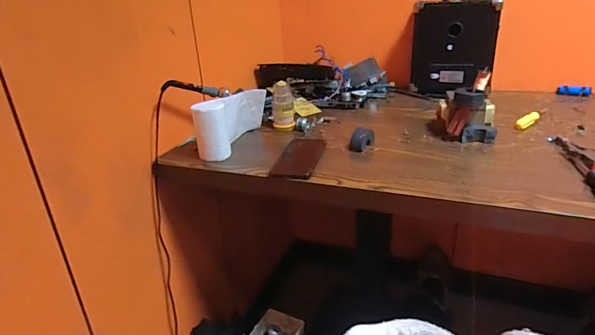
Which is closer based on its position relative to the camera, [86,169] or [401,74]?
[86,169]

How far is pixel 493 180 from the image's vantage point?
627mm

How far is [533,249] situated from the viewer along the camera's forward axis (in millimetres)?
1211

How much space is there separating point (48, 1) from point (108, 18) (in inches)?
3.94

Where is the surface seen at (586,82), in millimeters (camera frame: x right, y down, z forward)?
(771, -227, 1040)

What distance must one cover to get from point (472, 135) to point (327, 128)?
289 millimetres

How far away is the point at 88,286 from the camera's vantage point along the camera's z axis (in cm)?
70.5

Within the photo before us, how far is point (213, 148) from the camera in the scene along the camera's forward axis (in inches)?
29.06

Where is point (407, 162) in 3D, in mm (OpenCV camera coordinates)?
(199, -10, 706)

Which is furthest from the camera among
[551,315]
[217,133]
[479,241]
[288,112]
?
[479,241]

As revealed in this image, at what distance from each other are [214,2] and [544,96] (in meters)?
0.826

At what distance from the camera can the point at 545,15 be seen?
3.316ft

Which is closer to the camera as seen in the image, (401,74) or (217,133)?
(217,133)

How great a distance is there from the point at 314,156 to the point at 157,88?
317 millimetres

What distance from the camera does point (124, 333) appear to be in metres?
0.788

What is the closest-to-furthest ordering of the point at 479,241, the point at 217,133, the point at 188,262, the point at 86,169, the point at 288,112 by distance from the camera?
the point at 86,169, the point at 217,133, the point at 288,112, the point at 188,262, the point at 479,241

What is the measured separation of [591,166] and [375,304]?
2.175 feet

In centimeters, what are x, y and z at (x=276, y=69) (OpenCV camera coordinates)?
(-5.7, -26.8, 106.3)

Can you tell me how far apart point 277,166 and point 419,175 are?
245 millimetres

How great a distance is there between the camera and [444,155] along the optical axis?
721mm

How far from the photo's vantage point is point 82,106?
58.1 centimetres

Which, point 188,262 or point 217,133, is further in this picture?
point 188,262

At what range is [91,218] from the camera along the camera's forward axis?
0.667 metres
